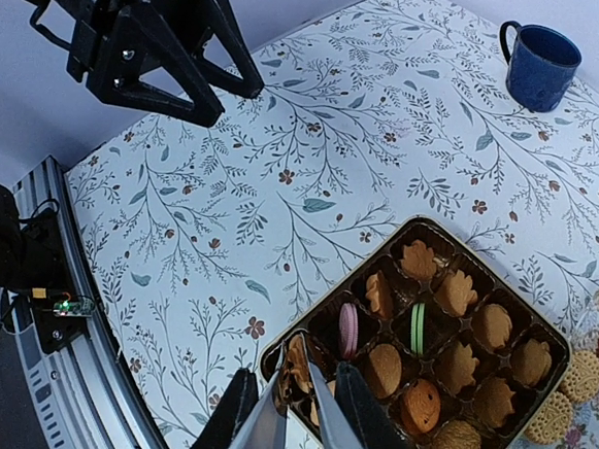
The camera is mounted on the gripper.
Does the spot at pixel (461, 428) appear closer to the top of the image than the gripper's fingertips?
No.
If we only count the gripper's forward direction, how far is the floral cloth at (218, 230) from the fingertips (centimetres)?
24.9 cm more.
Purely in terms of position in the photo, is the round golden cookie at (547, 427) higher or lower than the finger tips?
In the photo, the round golden cookie at (547, 427) appears lower than the finger tips.
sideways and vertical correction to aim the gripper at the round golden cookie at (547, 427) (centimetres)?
You'd go 20.7 cm to the right and 16.5 cm down.
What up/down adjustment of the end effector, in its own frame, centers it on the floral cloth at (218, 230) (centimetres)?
The gripper's vertical error to the floral cloth at (218, 230), expressed in its own frame, is 9.4 cm down.
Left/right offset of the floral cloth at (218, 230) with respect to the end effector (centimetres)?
7.9 cm to the left, roughly.
